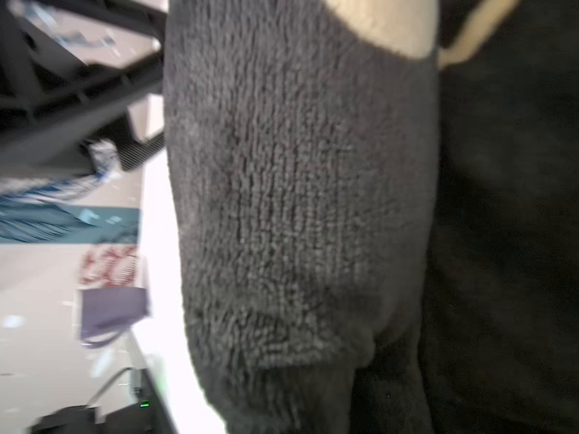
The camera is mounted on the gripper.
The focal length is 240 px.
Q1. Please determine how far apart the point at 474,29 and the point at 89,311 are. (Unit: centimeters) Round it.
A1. approximately 60 cm

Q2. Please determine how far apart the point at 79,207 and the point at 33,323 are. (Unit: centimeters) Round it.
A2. approximately 25 cm

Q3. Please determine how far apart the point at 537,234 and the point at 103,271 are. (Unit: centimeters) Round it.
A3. approximately 80 cm

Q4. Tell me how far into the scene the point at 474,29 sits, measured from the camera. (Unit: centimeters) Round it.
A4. approximately 8 cm

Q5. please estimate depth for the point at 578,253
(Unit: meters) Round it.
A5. approximately 0.06 m

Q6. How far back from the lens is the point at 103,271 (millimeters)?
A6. approximately 640 mm

